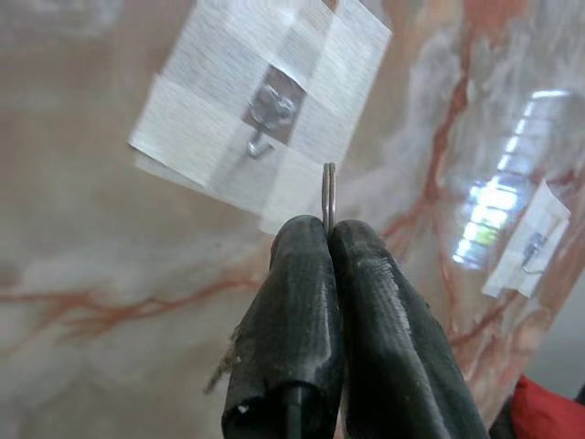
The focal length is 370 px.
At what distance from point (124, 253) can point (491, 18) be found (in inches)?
8.38

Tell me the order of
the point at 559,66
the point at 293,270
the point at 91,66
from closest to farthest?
the point at 293,270
the point at 91,66
the point at 559,66

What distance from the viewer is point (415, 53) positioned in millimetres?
173

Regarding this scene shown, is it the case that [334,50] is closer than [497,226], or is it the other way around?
[334,50]

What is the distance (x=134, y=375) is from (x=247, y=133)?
11.3cm

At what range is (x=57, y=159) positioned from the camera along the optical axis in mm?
115

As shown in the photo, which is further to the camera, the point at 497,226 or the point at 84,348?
the point at 497,226

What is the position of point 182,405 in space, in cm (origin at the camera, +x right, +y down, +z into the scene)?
(-5.2, 9.2, 17.8)

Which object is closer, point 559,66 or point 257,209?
point 257,209

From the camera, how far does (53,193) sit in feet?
0.384

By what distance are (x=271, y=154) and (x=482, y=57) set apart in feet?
0.449

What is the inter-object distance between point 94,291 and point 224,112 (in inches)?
3.20

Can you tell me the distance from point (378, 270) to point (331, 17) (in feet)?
0.382

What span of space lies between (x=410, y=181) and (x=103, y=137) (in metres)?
0.155

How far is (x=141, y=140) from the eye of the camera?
0.411ft

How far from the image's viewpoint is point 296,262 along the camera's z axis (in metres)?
0.069

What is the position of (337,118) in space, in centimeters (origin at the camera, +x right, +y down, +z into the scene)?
(2.1, -4.3, 16.3)

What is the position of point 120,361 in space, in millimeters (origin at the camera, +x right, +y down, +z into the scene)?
(-70, 61, 152)

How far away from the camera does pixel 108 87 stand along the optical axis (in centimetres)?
11.5

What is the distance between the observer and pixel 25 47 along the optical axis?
10.2 centimetres

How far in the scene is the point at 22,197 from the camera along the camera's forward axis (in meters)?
0.113

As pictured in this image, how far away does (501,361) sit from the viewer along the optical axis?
0.388m

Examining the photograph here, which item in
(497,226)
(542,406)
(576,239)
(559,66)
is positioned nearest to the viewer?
(559,66)
